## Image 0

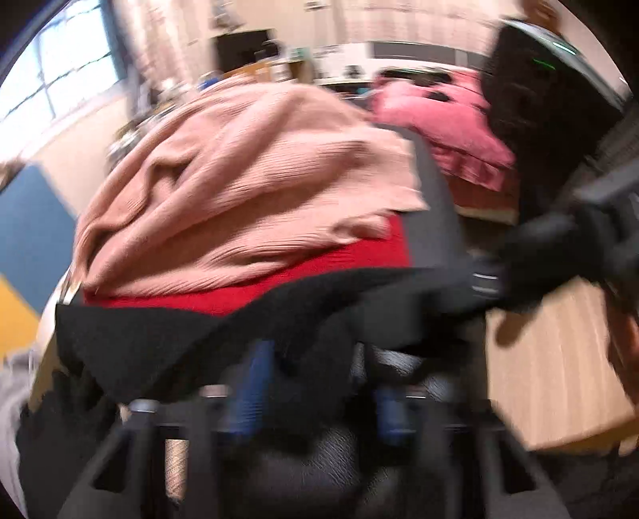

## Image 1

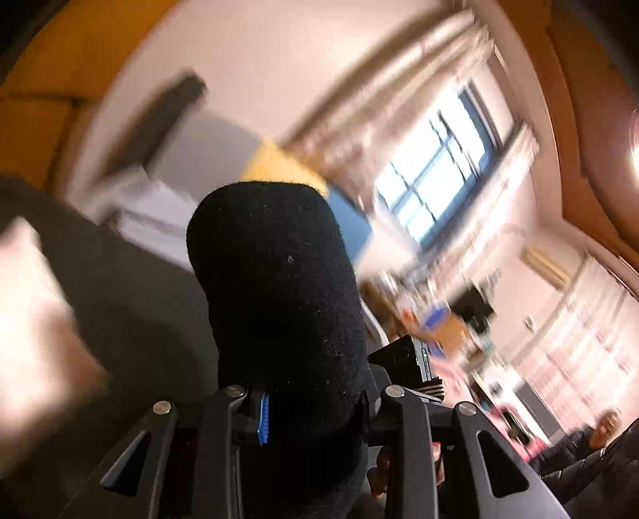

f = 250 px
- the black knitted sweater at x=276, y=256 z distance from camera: 8 centimetres
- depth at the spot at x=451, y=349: 221 centimetres
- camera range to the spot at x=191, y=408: 7 centimetres
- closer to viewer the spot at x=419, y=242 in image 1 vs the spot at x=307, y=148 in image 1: the spot at x=307, y=148 in image 1
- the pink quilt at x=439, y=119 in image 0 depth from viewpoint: 59 centimetres
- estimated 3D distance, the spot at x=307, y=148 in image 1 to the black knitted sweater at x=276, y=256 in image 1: 117 centimetres
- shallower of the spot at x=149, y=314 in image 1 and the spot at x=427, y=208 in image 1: the spot at x=149, y=314 in image 1
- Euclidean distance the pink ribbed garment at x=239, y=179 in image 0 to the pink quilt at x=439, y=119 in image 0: 75 centimetres
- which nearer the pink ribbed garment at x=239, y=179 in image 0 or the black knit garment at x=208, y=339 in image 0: the black knit garment
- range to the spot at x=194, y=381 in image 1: 33 centimetres
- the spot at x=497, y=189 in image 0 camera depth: 62 centimetres
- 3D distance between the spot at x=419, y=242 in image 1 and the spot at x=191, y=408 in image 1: 220 centimetres
